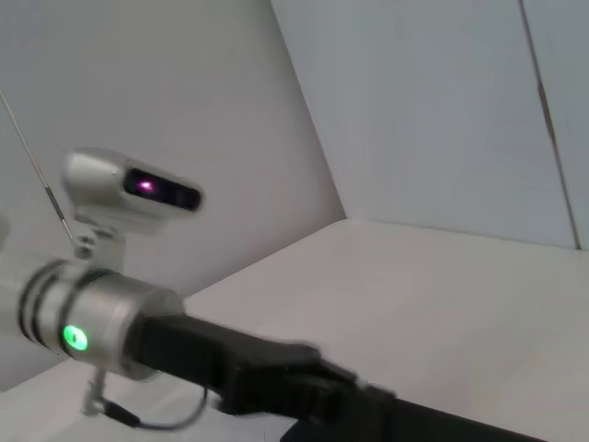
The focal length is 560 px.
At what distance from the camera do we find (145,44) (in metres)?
0.740

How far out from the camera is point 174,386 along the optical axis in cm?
53.4

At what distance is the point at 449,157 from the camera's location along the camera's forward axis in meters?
0.646

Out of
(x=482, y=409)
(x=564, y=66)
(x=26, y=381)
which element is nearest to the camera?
(x=482, y=409)

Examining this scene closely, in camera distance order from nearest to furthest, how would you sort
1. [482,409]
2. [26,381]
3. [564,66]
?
[482,409] → [564,66] → [26,381]

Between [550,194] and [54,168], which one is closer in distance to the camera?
[550,194]

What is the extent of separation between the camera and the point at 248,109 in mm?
822

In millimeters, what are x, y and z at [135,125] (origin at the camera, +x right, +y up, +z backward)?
(-220, 130, -748)

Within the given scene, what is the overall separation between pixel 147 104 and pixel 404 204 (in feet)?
1.219

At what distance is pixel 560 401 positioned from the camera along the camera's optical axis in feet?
1.138

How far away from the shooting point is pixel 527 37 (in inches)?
19.62

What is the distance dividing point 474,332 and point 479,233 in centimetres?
22.7

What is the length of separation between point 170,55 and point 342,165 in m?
0.289

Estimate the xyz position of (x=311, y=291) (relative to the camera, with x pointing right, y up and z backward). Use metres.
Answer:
(0.013, -0.081, -0.659)

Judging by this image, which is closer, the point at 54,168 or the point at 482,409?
the point at 482,409

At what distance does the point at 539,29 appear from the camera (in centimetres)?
48.7

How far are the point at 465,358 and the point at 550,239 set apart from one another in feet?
0.709

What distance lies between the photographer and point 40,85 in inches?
27.05

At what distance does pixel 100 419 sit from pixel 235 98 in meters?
0.473

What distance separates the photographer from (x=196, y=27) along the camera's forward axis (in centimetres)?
77.1

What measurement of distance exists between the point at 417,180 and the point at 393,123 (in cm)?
7.8

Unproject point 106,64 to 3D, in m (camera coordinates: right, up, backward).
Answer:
(-0.249, 0.202, -0.720)

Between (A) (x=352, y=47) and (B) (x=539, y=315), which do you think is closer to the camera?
(B) (x=539, y=315)
